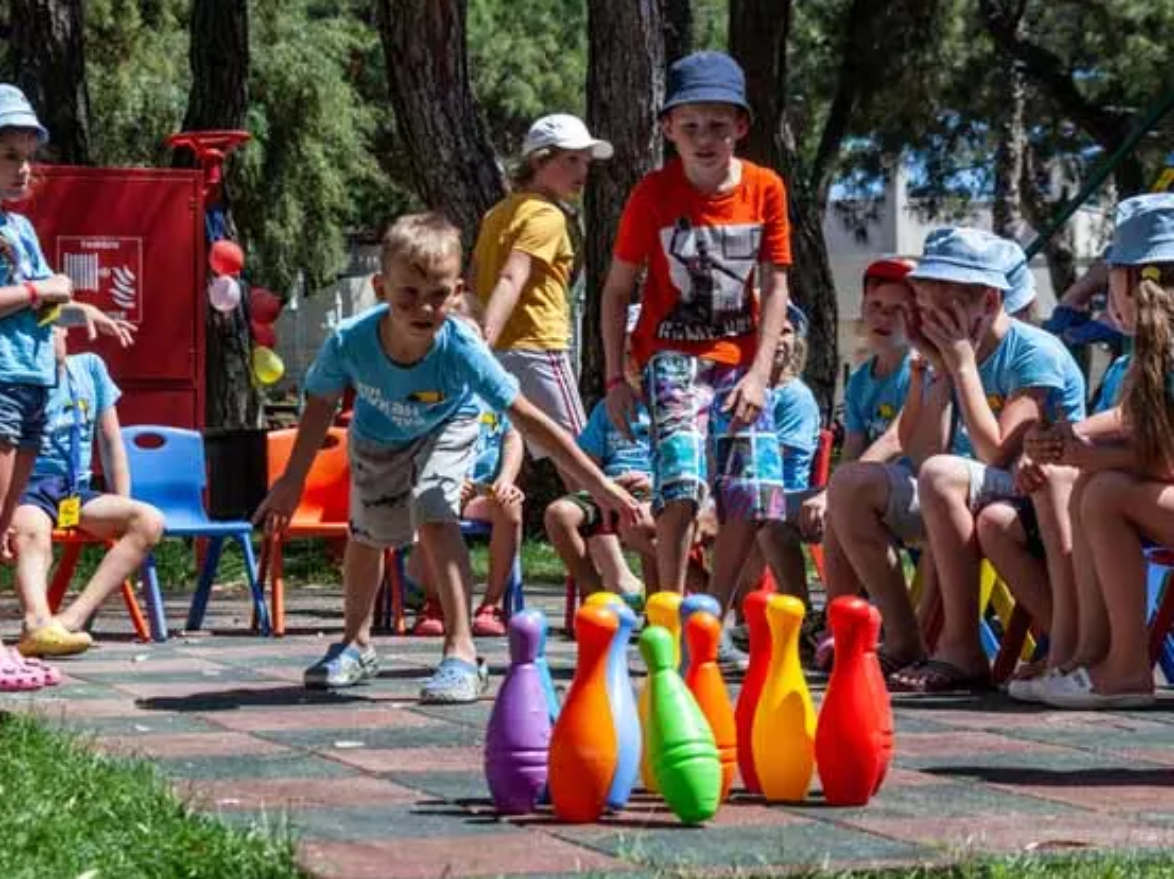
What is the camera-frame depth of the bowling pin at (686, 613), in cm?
476.2
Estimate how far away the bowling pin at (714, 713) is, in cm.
465.6
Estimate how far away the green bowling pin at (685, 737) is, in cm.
434.0
